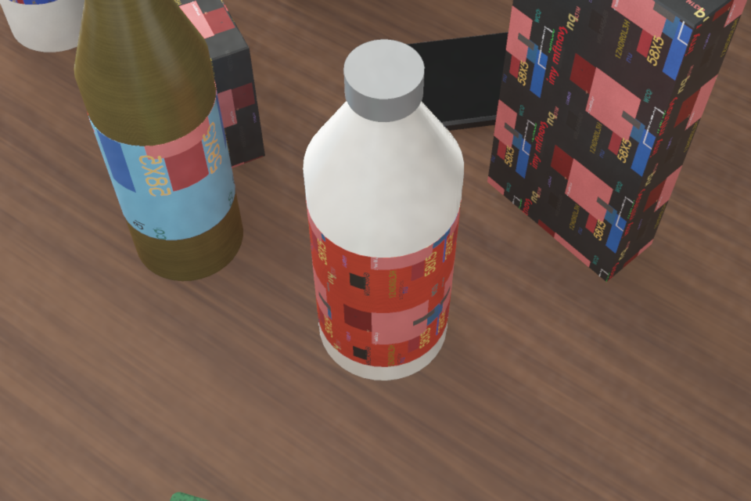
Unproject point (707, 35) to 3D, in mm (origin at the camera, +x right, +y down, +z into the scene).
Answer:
(134, -87, 419)

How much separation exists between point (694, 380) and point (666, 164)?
0.114 meters

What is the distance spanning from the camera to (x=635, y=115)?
0.461m

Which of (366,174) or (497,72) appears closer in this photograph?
(366,174)

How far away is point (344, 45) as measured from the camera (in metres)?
0.658

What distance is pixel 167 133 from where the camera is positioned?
18.20 inches

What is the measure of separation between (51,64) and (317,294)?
0.875 feet

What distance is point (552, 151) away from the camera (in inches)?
20.78

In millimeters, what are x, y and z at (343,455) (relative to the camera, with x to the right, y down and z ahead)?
(-16, 100, 507)

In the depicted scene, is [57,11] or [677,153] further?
[57,11]

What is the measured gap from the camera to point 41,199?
0.593 metres

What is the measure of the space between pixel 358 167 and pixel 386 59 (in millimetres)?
44

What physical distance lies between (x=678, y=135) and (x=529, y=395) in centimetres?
14.8

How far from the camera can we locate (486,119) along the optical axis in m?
0.615

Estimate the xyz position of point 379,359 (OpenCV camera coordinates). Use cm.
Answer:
(0.2, 5.4, 51.0)

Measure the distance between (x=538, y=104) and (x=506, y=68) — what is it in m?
0.024

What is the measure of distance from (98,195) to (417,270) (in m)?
0.233

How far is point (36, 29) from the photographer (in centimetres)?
64.0

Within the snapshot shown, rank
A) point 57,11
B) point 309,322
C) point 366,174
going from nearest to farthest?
point 366,174, point 309,322, point 57,11

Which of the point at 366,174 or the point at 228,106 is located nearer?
the point at 366,174

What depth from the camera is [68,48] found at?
0.657 m

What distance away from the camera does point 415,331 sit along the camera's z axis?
49.4 cm

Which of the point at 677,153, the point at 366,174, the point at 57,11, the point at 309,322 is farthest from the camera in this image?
the point at 57,11
